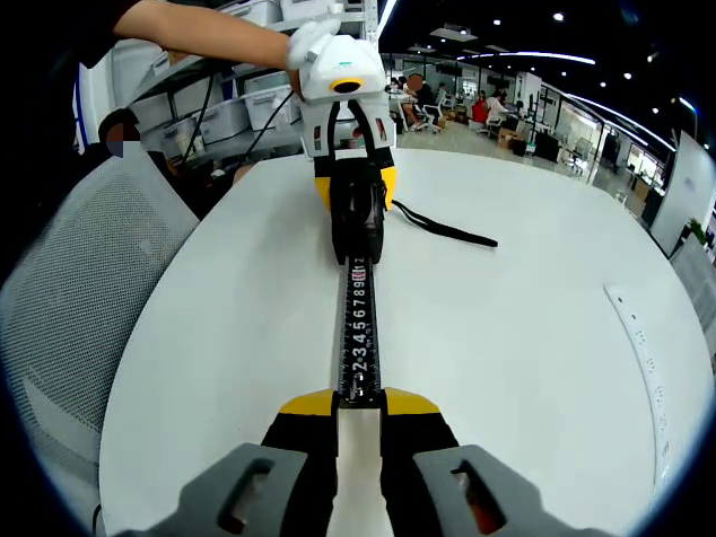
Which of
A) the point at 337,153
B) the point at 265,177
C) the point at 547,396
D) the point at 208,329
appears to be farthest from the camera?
the point at 337,153

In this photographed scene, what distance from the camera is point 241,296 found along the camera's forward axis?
204 mm

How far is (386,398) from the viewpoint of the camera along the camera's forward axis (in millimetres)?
88

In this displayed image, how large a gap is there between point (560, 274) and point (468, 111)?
5.680m

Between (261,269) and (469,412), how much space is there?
22.2 centimetres

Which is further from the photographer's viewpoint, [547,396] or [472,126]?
[472,126]

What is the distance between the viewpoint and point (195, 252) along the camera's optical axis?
0.859 ft

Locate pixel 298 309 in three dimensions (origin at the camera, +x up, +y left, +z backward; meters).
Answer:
(-0.034, 0.049, -0.192)

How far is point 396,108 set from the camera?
11.300ft

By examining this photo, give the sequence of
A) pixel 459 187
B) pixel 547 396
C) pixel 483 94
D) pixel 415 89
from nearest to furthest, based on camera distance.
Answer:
pixel 547 396 → pixel 459 187 → pixel 415 89 → pixel 483 94

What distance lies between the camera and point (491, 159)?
0.489m

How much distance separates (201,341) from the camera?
0.553ft

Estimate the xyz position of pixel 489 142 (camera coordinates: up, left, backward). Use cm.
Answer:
(239.2, -244.3, -353.4)

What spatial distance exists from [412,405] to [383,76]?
0.234 meters

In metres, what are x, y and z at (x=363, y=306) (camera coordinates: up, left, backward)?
(-0.027, -0.004, -0.168)

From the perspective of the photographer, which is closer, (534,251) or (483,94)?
(534,251)

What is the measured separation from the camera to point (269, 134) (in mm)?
945

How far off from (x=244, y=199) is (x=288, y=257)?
198 millimetres

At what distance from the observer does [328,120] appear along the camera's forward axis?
0.210 m

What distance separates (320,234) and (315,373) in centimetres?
16.1

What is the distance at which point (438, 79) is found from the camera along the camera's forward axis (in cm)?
380.4

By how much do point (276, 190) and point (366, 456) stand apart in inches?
15.06

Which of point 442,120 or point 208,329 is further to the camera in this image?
point 442,120
